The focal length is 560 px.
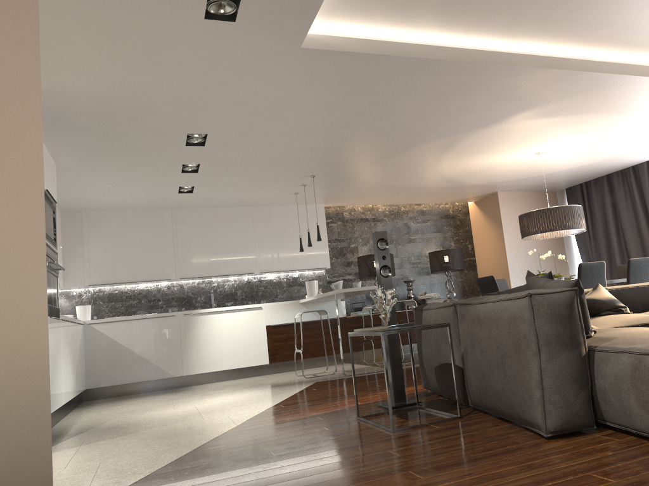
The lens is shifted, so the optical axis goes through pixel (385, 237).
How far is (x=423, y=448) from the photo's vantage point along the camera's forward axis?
8.78 ft

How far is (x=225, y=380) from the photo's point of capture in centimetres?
760

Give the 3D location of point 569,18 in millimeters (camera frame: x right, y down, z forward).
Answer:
(1380, -1645, 4184)

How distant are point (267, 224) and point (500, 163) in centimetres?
359

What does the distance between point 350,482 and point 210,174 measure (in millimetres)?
5015

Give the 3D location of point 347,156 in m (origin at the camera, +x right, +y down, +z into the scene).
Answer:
(-0.44, -0.93, 6.44)

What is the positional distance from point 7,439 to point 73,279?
6.34 meters

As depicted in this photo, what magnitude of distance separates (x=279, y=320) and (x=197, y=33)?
16.9 ft

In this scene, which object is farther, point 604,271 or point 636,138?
point 636,138

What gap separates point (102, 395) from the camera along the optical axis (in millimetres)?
7023

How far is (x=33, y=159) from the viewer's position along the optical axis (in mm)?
2187

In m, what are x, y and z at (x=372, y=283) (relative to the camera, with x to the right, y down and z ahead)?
(-0.23, 0.77, 9.36)

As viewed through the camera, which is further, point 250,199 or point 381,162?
point 250,199

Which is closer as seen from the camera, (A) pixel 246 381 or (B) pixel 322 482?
(B) pixel 322 482

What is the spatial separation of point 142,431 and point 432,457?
2601mm

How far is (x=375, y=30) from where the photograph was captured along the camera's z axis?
404 cm

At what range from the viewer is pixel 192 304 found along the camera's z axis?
323 inches

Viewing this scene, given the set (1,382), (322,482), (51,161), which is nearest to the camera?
(1,382)

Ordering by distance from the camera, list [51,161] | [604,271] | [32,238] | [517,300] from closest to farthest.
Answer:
[32,238], [517,300], [51,161], [604,271]

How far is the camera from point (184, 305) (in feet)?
26.8

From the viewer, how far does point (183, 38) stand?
350 centimetres

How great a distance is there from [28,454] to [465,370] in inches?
90.3

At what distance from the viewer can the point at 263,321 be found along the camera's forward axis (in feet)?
25.9
